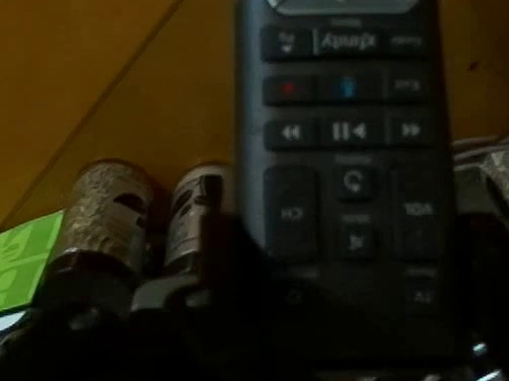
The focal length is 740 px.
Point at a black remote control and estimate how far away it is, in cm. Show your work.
Location: (344, 129)
Edges: (237, 84), (442, 73)
Size in pixels = √((442 − 237)² + (84 − 73)²) = 205 px
Actual size ≈ 4.5 cm
Depth = focal length × actual size ÷ size in pixels = 740 × 4.5 ÷ 205 = 16.2 cm
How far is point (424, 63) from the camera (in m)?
0.163
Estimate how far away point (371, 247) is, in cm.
15.5
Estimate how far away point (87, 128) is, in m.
0.392
